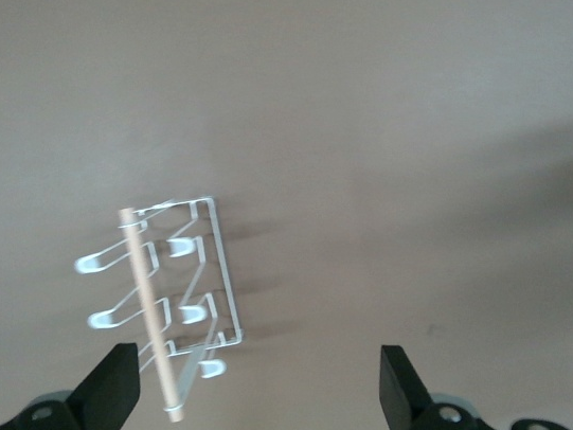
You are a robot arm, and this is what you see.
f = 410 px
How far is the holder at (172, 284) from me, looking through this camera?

0.623 m.

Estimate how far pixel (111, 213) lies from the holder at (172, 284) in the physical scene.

0.139 m.

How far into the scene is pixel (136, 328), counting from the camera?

0.632 m.

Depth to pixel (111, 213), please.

0.607 m.

